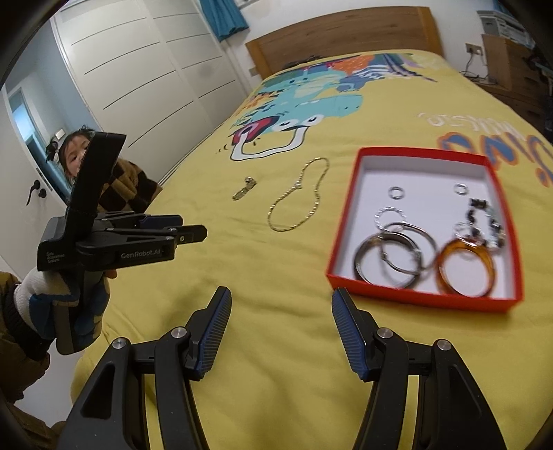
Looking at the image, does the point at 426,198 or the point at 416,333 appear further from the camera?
the point at 426,198

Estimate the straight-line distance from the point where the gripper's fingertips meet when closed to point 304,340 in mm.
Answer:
89

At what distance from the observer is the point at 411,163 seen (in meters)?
0.252

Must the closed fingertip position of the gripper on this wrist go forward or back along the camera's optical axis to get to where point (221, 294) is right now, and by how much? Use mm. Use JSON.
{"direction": "back", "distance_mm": 26}

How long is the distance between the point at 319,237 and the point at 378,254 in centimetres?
7.7

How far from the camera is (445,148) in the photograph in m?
0.259

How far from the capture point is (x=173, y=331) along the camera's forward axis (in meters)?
0.072

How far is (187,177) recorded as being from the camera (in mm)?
645

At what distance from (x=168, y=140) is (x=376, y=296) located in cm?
140.1

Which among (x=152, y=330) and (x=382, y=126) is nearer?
(x=152, y=330)

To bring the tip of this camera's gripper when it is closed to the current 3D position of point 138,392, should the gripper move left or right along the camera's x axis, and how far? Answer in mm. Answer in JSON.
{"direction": "left", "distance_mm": 53}

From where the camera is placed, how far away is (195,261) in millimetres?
343

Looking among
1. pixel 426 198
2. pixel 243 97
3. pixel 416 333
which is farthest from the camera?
pixel 243 97

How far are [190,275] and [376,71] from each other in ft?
4.070

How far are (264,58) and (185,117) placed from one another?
0.897m

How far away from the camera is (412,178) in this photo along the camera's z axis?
25.3 centimetres

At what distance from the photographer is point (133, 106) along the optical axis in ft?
2.743

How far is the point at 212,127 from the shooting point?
1.422 metres

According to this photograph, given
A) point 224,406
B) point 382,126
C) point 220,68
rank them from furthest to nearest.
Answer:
point 220,68 > point 382,126 > point 224,406

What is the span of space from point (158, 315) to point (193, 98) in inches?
60.38

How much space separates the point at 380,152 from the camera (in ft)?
0.875

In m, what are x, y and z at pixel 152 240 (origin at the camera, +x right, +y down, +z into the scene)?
(-0.099, 0.003, 0.143)

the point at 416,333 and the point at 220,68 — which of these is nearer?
the point at 416,333

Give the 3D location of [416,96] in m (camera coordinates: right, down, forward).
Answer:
(0.416, -0.432, 0.453)

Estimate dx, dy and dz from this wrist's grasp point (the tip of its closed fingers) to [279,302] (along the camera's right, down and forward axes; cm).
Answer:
(-0.3, 3.6, 9.8)

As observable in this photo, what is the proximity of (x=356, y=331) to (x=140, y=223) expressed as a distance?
0.237m

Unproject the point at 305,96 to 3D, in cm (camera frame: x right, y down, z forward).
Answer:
(10.3, -60.8, 78.0)
